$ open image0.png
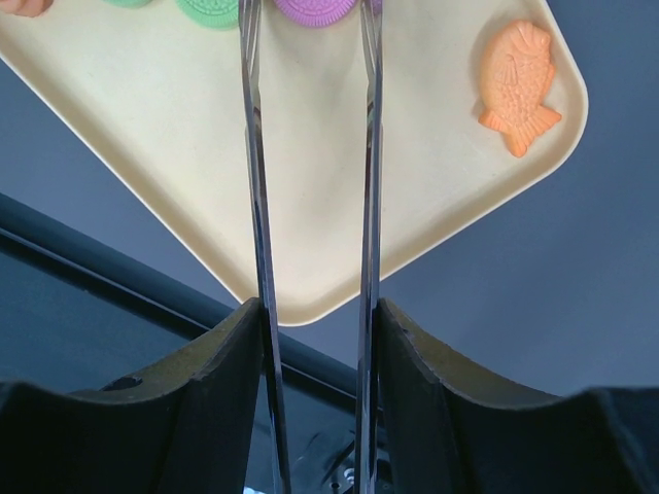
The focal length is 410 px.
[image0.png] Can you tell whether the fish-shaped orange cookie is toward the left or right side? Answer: right
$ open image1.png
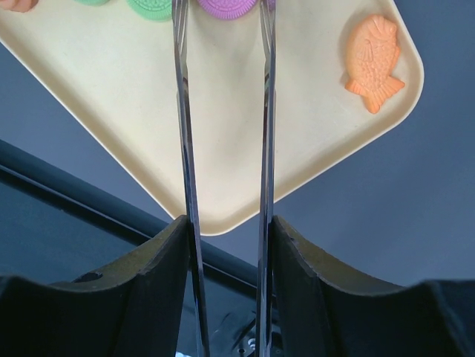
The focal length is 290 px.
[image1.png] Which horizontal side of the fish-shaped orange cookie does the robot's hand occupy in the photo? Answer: left
